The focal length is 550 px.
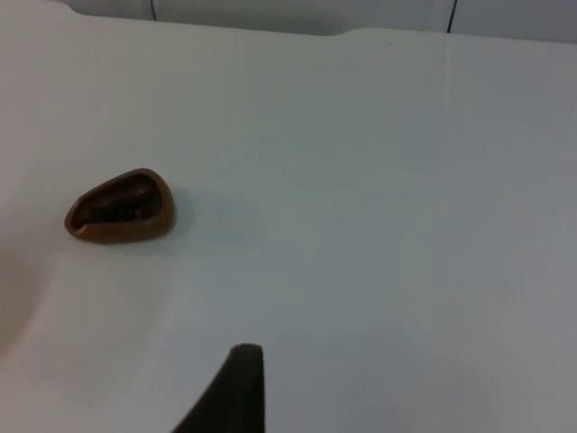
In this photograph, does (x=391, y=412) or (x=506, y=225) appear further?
(x=506, y=225)

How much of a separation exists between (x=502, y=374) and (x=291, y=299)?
0.17 metres

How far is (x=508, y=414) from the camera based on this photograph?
392mm

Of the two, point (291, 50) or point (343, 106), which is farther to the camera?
point (291, 50)

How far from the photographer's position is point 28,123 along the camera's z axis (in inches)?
23.73

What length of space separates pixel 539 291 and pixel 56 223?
0.43 meters

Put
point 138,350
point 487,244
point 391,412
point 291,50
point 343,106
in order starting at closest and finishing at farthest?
1. point 391,412
2. point 138,350
3. point 487,244
4. point 343,106
5. point 291,50

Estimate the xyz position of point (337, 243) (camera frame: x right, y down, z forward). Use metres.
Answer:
(0.045, 0.010, 0.493)

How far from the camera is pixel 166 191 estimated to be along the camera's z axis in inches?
19.88

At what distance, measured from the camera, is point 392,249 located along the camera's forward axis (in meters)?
0.49

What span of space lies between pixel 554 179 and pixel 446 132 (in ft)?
0.38

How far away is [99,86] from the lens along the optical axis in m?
0.64

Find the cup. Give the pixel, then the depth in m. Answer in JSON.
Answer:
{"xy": [120, 208], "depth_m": 0.506}

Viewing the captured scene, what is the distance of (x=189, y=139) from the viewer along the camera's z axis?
0.58 meters

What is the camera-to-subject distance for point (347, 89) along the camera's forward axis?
638 mm

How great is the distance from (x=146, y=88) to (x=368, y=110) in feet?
0.84

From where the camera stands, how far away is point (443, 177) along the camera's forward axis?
21.43 inches

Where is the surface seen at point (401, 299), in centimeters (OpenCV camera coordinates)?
(9.4, 5.6, 45.3)
